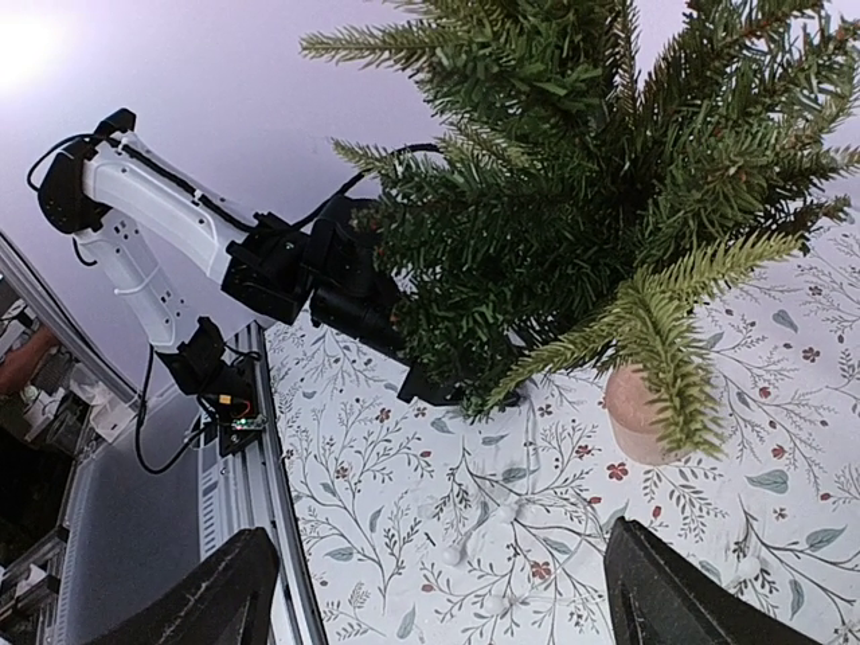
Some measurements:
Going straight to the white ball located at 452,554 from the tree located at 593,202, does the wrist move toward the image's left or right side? left
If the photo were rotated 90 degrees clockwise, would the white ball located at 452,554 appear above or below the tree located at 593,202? above
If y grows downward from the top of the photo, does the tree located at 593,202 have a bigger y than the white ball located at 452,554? no
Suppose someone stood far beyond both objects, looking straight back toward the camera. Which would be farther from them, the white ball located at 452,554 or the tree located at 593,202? the tree
